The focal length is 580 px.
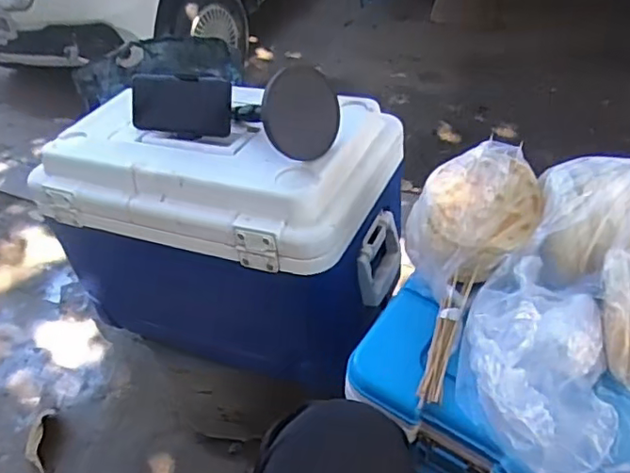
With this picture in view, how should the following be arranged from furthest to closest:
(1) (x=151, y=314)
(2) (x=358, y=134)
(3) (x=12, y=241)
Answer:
1. (3) (x=12, y=241)
2. (1) (x=151, y=314)
3. (2) (x=358, y=134)

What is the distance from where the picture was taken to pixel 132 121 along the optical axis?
0.852 metres

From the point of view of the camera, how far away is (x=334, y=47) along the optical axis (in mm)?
2324

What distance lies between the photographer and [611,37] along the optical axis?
1878 mm

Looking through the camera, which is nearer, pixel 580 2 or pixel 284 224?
pixel 284 224

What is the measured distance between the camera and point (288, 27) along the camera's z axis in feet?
7.603

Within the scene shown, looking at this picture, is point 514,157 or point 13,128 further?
point 13,128

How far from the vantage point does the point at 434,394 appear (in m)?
0.539

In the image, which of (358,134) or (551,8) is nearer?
(358,134)

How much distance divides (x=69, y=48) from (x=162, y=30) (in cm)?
37.1

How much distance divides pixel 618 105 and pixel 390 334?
1.613m

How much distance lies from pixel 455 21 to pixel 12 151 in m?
1.623

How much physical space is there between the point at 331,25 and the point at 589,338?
2.024m

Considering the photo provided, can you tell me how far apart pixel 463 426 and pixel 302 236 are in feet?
0.890

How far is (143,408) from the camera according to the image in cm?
110.7

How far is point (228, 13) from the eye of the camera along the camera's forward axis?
2120 millimetres

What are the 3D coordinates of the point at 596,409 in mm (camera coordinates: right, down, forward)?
(239, 147, 495)

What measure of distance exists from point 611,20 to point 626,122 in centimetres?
33.3

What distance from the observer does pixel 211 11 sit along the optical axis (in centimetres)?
204.8

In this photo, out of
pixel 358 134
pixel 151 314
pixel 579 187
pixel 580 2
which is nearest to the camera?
pixel 579 187

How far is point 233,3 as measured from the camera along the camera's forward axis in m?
2.167

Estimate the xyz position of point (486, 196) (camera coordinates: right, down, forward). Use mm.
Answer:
(173, -40, 591)

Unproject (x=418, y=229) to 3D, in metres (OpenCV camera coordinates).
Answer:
(0.111, -0.007, 0.630)
